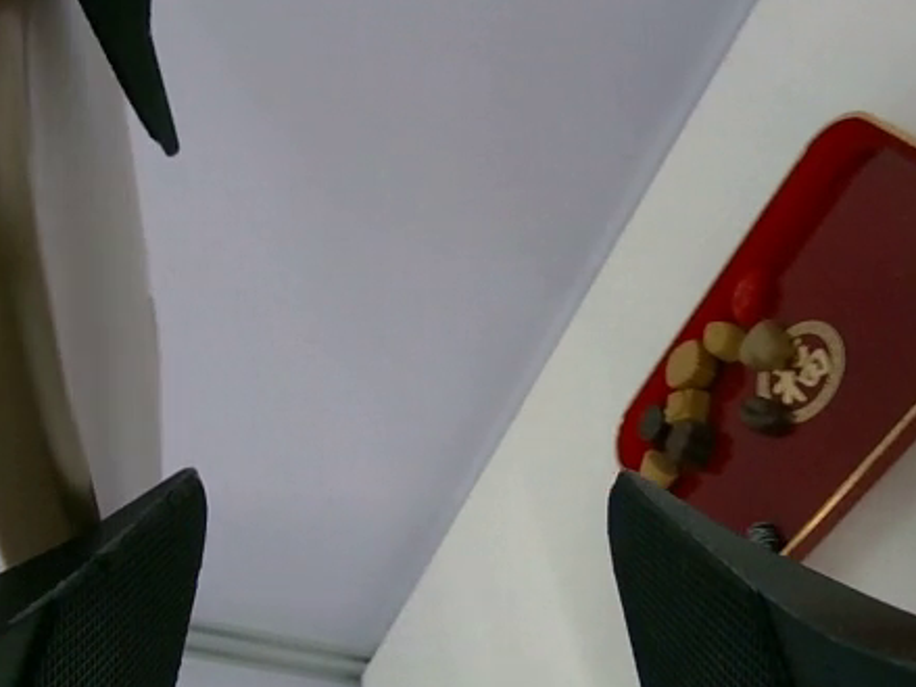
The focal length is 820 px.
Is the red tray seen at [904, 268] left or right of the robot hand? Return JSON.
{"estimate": "right"}
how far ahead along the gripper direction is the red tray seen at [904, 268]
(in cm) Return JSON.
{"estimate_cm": 20.4}
